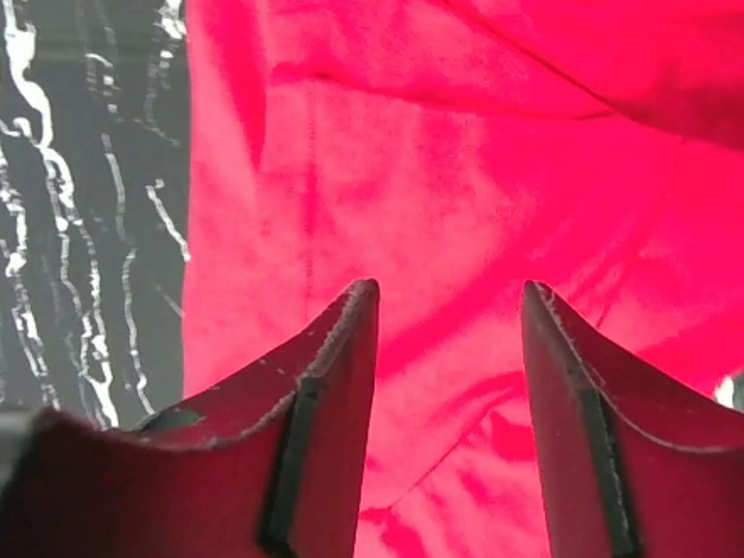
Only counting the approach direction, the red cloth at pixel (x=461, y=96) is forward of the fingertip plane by 96 millimeters.
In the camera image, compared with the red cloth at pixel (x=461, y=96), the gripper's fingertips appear lower.
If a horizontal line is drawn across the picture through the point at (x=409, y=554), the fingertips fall above it.
